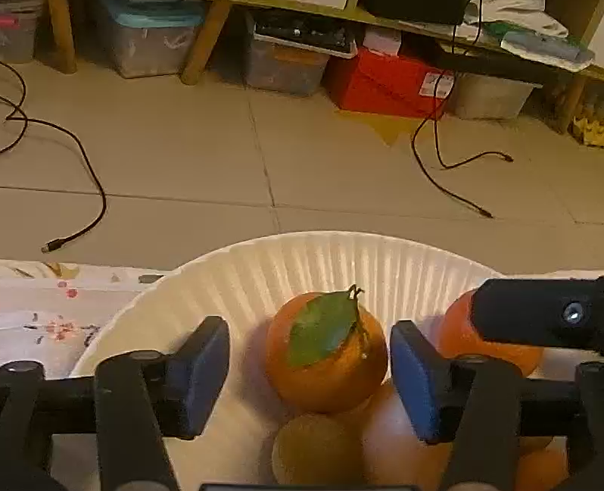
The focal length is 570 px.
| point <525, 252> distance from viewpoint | 87.2 cm |
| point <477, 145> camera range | 107.9 cm |
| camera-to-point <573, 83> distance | 117.6 cm |
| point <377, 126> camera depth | 102.4 cm |
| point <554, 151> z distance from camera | 116.7 cm |
